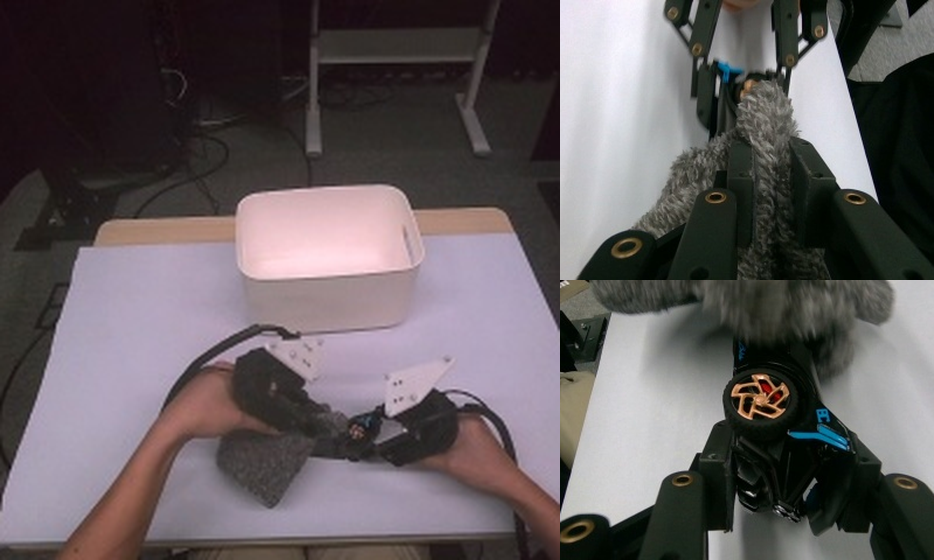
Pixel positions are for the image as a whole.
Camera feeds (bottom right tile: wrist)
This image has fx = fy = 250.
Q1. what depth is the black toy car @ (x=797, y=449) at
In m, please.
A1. 0.077 m

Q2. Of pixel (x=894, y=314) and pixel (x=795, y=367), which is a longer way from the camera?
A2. Pixel (x=894, y=314)

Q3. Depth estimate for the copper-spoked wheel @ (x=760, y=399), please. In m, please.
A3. 0.083 m

